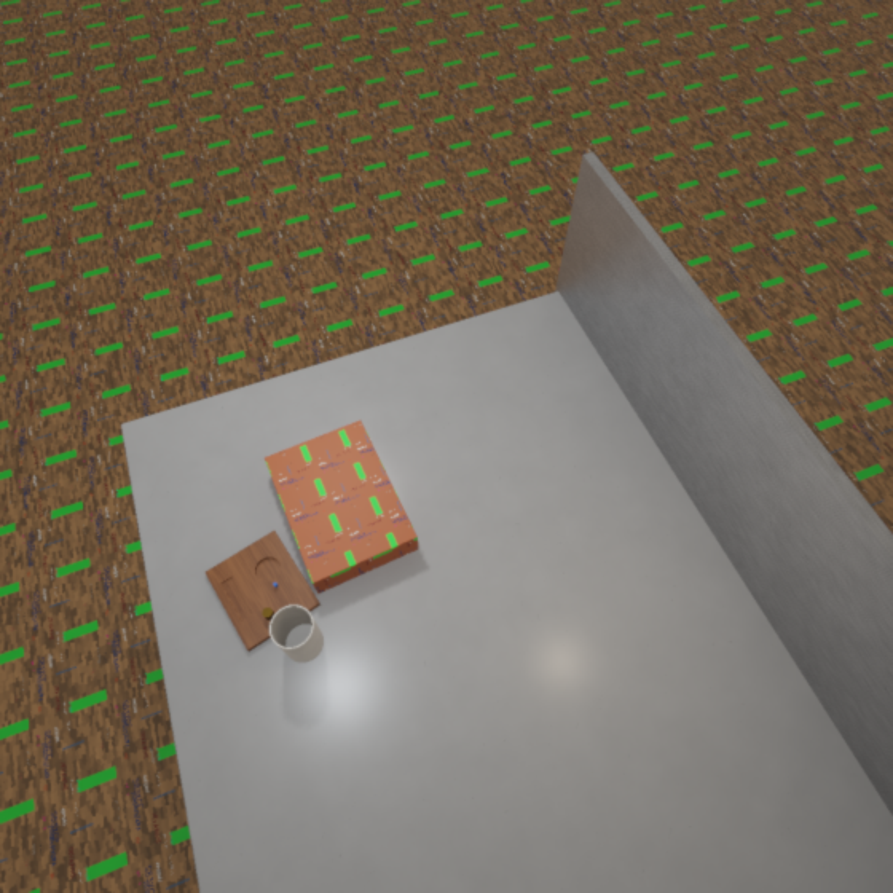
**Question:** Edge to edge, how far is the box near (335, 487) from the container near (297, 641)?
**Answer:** 0.048 m

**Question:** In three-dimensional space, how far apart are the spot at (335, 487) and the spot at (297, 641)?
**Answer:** 0.254 m

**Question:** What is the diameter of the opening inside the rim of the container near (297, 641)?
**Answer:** 0.059 m

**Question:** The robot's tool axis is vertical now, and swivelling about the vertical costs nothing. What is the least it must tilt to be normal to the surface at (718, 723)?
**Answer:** 0°

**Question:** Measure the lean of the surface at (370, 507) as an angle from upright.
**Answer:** 90°

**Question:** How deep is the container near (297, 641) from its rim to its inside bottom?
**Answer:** 0.096 m

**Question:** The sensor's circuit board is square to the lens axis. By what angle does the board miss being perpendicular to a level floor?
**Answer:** 60°

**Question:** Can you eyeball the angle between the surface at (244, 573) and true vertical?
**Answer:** 90°

